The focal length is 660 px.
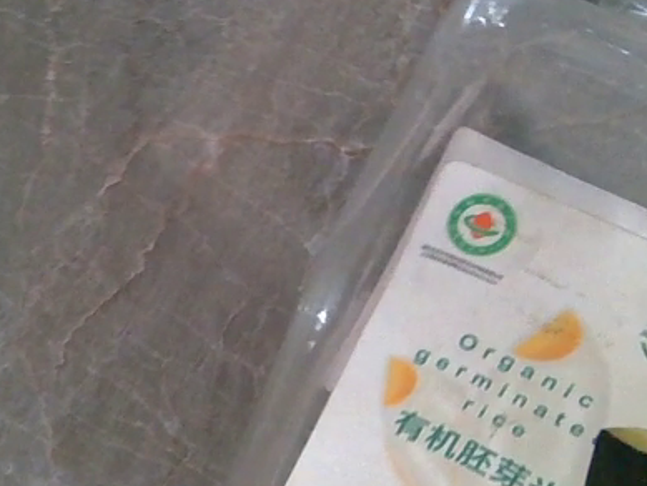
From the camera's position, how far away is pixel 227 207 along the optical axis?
18.0 cm

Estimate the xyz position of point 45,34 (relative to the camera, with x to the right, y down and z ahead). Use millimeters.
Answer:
(-79, -59, 176)

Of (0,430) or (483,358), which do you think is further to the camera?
(0,430)

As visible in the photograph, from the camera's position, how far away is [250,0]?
161mm

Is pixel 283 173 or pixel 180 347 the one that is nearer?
pixel 283 173

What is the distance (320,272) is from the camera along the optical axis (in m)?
0.180

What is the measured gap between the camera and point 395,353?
124 millimetres

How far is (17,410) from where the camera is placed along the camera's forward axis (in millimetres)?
224

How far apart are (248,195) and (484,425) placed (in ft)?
0.282

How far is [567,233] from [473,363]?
0.029 m

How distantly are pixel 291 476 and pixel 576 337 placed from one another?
0.063m

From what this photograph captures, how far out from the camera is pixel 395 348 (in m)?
0.124

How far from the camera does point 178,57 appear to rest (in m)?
0.169

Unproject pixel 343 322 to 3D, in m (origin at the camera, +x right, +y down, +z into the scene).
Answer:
(0.003, 0.015, 0.124)

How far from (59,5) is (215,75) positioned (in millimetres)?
50

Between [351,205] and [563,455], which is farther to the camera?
[351,205]

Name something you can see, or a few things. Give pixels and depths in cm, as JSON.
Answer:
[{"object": "white label", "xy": [514, 385], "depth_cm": 12.2}]

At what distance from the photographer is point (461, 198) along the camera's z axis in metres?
0.112
